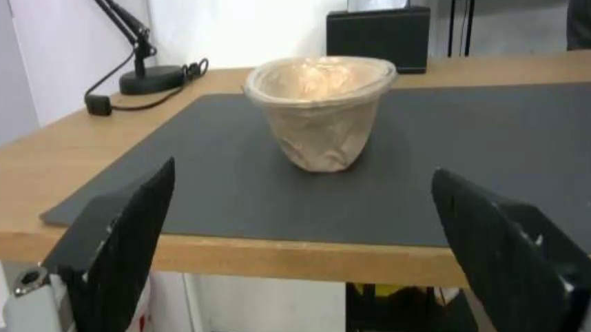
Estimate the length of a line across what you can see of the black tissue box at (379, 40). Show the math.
Real size ≈ 19.4 cm
Opposite edges: (326, 40), (428, 40)
Size in the image = 428 − 326 = 102 px
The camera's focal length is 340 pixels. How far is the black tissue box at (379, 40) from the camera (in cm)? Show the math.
Depth = focal length × real size / size in the image = 340 × 19.4 / 102 = 64.7 cm
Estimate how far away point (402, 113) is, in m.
0.466
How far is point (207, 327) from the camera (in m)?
1.184
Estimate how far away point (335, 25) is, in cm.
66.7
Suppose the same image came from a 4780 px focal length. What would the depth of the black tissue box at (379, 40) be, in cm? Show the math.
Depth = focal length × real size / size in the image = 4780 × 19.4 / 102 = 909.1 cm
